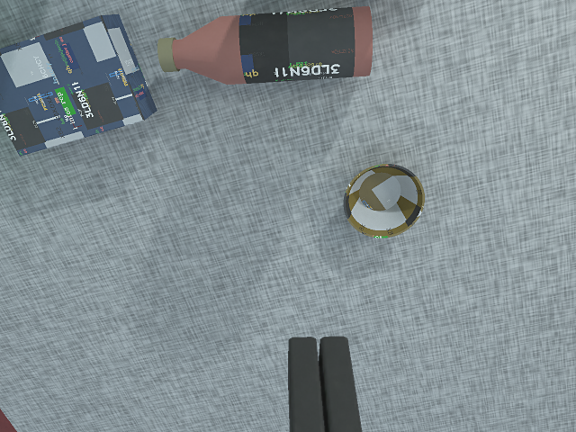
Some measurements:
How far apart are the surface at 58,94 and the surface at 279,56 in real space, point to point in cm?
21.2cm
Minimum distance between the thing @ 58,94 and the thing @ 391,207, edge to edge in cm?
21.0cm
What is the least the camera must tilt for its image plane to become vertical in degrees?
65°
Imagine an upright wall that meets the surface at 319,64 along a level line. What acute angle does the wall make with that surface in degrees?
62°
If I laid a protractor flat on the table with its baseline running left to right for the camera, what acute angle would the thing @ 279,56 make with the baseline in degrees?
4°
